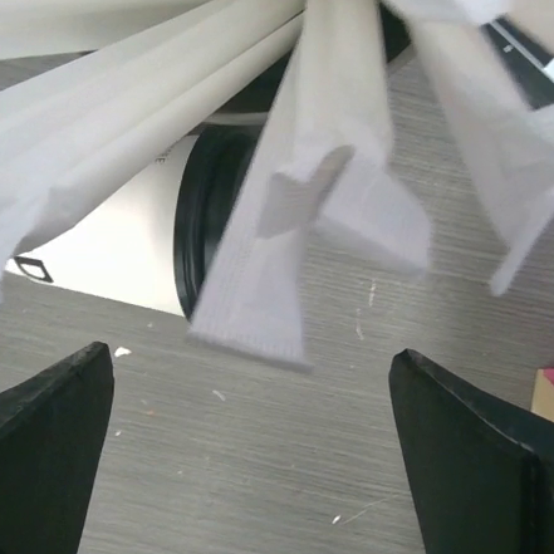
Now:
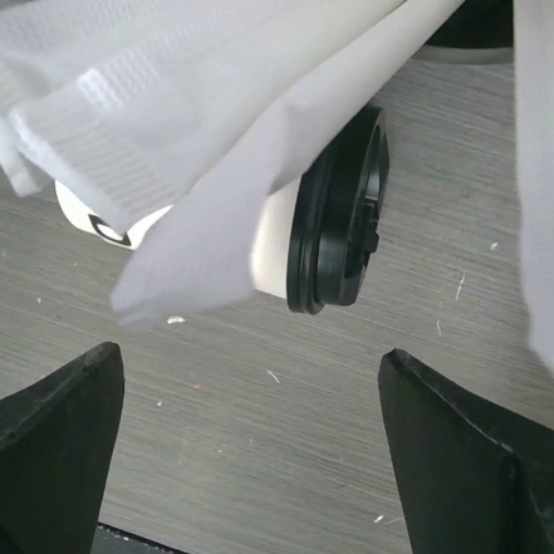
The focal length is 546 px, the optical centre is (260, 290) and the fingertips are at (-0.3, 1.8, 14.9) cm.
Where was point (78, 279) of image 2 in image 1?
[28, 324]
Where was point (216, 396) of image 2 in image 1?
[169, 420]
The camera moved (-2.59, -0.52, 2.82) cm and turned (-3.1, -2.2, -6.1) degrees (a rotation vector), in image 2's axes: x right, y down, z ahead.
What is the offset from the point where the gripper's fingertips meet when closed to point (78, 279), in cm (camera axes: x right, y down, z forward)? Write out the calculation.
Same point in image 1: (28, 324)
Lens distortion: small
Without the rotation = (28, 324) rotated by (3.1, 2.2, 6.1) degrees = (52, 271)
Shift in x = 52 - 78 = -26 px
Pixels from centre = 52 - 260 = -208 px
Depth = (focal length · move right - pixels from centre · move ahead) / shift = (546 · (-2.59) - (-208) · 2.82) / (-26) = (-1414.14 - (-586.56)) / (-26) = -827.58 / (-26) = 31.8 cm
Right of the camera = (x - centre x) · depth / focal length = (78 - 260) · 31.8 / 546 = -10.6 cm
Down from the camera = (y - centre y) · depth / focal length = (279 - 290) · 31.8 / 546 = -0.6 cm
Offset = (right, down, depth) - fingertips = (-10.6, -0.6, 31.8) - (-0.3, 1.8, 14.9) = (-10.3, -2.4, 16.9) cm
Would the fingertips close on that exact spot? no
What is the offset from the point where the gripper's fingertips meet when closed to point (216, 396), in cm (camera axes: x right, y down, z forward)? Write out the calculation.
Same point in image 1: (169, 420)
Lens distortion: small
Without the rotation = (169, 420) rotated by (3.1, 2.2, 6.1) degrees = (180, 379)
Shift in x = 180 - 216 = -36 px
Pixels from centre = 180 - 260 = -80 px
Depth = (focal length · move right - pixels from centre · move ahead) / shift = (546 · (-2.59) - (-80) · 2.82) / (-36) = (-1414.14 - (-225.6)) / (-36) = -1188.54 / (-36) = 33.0 cm
Right of the camera = (x - centre x) · depth / focal length = (216 - 260) · 33.0 / 546 = -2.7 cm
Down from the camera = (y - centre y) · depth / focal length = (396 - 290) · 33.0 / 546 = 6.4 cm
Offset = (right, down, depth) - fingertips = (-2.7, 6.4, 33.0) - (-0.3, 1.8, 14.9) = (-2.4, 4.6, 18.1) cm
Would the fingertips close on that exact spot? no
